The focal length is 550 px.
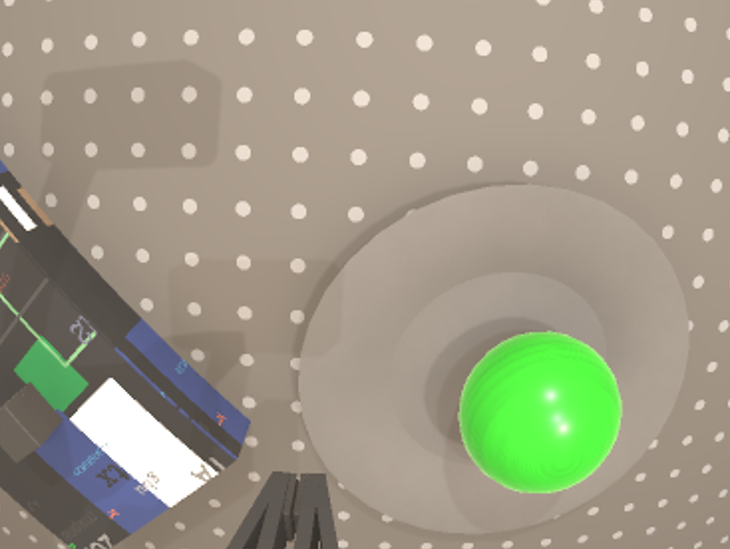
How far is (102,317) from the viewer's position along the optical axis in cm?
22.1

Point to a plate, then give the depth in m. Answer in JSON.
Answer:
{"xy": [456, 309], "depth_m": 0.235}

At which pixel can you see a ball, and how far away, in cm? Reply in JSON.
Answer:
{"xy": [540, 412], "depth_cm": 18.3}

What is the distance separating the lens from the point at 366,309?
0.748 feet

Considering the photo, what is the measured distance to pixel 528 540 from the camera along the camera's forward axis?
0.947 feet

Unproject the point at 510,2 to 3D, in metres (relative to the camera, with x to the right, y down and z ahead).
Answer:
(0.058, -0.107, 0.196)

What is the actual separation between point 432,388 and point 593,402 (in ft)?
0.272

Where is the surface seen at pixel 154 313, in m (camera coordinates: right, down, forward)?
(-0.098, 0.019, 0.244)

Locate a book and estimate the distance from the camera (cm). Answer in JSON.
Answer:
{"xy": [46, 323], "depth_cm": 21.3}

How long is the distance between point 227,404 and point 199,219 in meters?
0.090

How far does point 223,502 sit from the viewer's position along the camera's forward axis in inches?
11.08

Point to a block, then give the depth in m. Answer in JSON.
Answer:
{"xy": [22, 422], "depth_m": 0.206}

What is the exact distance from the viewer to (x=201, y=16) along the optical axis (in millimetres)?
200

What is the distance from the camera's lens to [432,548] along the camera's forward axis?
11.43 inches

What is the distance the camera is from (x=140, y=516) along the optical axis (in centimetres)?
24.9

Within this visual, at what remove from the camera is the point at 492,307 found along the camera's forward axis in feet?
0.770
